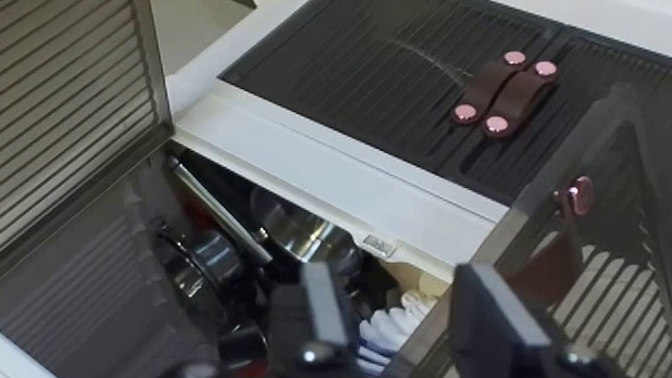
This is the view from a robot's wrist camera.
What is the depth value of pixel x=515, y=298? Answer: 6.3 inches
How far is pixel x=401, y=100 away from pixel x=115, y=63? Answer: 8.5 inches
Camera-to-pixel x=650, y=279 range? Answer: 17.0 inches
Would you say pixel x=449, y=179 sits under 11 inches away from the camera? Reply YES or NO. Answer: NO
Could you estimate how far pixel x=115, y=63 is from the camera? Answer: 21.5 inches
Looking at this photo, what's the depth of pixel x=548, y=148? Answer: 22.8 inches
